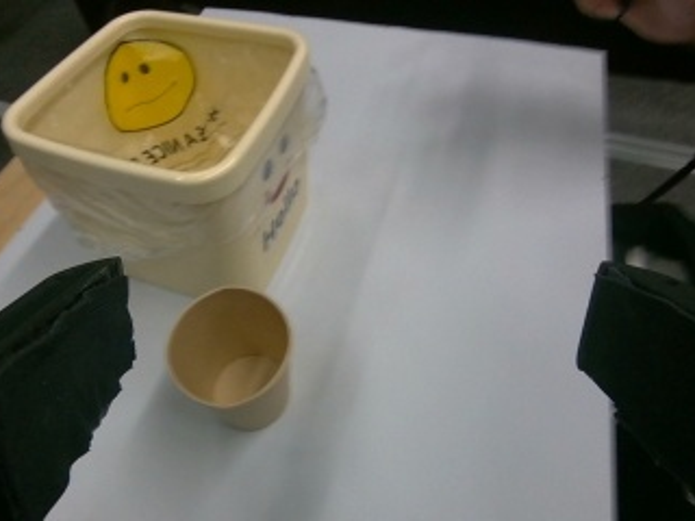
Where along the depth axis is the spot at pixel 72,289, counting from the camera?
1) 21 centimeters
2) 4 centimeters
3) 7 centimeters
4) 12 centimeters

3)

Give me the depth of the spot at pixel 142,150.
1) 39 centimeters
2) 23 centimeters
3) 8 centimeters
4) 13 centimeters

1)

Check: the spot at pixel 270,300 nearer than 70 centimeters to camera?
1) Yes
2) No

1)

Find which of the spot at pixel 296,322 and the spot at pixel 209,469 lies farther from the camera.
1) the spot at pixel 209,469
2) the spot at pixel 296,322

2)

